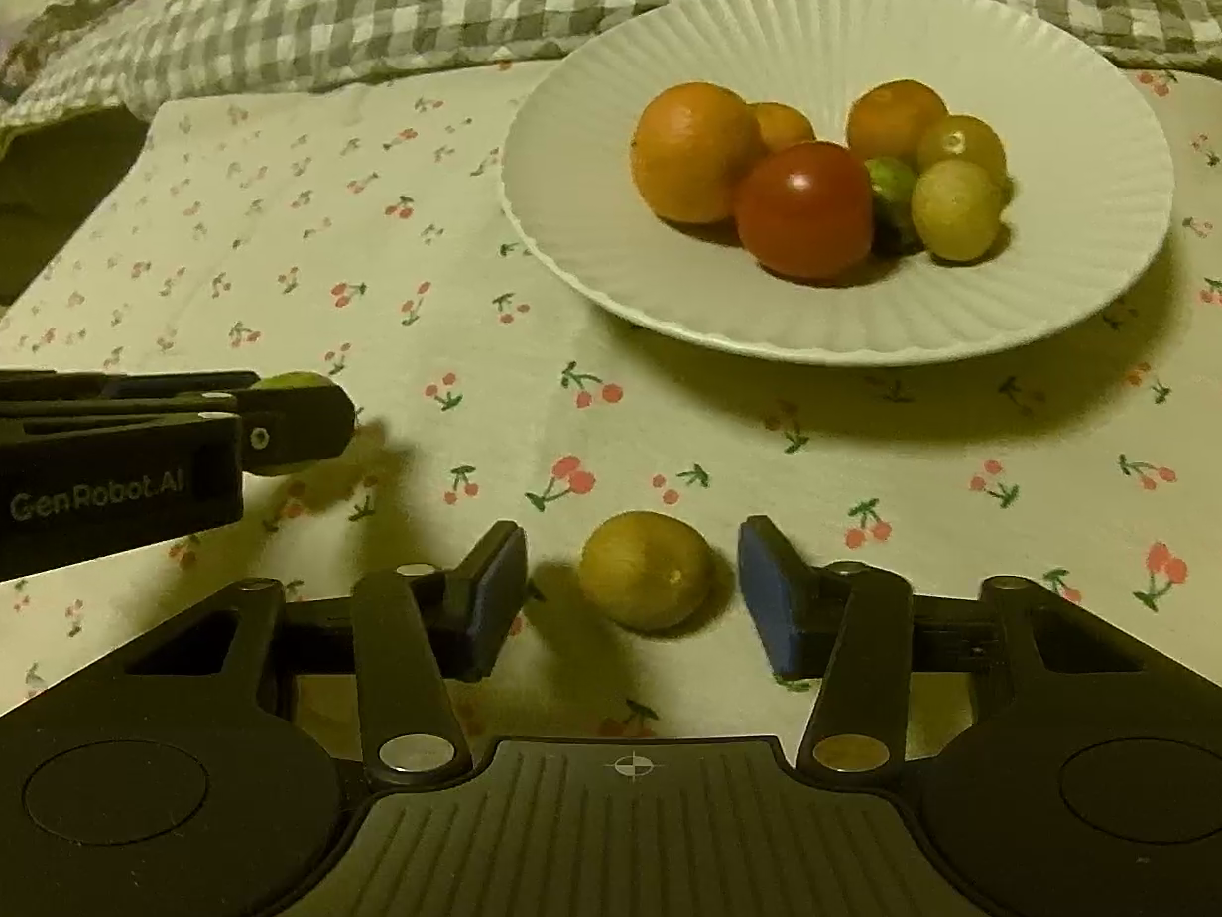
**Question:** Give your best guess for how wide the tomato at column 802, row 211 is. Answer in a sentence.
**Answer:** A grasp on the tomato at column 802, row 211 requires a jaw opening of about 4 cm.

**Question:** How far is the ribbed white plate at column 808, row 42 from the tomato at column 802, row 211? Answer in a sentence.
**Answer:** A string stretched from the ribbed white plate at column 808, row 42 to the tomato at column 802, row 211 would measure 13 cm.

**Question:** I'm trying to tell which is farther from the camera, the ribbed white plate or the tomato at column 802, row 211. Answer in a sentence.
**Answer:** Comparing how far the ribbed white plate and the tomato at column 802, row 211 are from the camera, the farther is the ribbed white plate.

